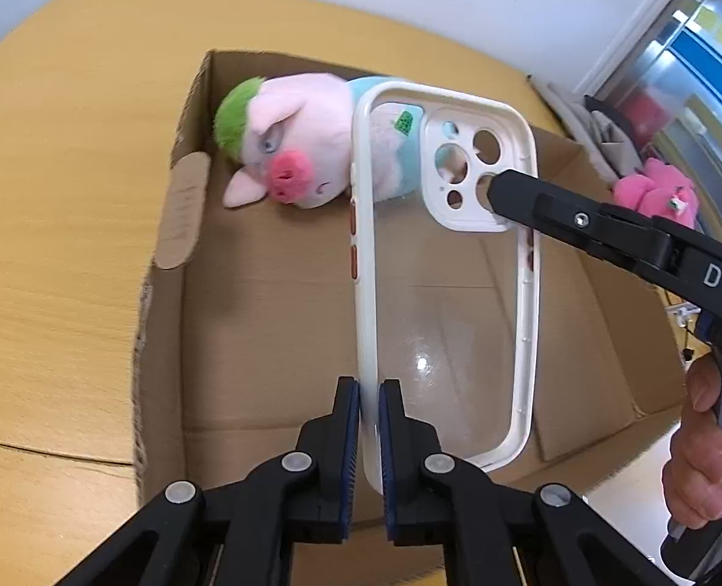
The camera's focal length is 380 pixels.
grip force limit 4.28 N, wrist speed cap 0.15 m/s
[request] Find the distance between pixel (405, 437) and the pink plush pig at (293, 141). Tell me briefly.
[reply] I'd say 17.3 centimetres.
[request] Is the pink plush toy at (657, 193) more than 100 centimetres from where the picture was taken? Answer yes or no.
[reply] No
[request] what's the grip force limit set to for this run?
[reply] The grip force limit is 4.28 N.
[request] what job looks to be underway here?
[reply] It looks like a phone case is being moved into or out of a cardboard box, or passed between two grippers.
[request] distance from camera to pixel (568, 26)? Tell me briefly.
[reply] The depth is 63.5 centimetres.
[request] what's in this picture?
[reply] A black gripper holds a clear phone case with a white frame over an open cardboard box with a pink plush pig inside, while a hand-held black tool reaches in from the right.
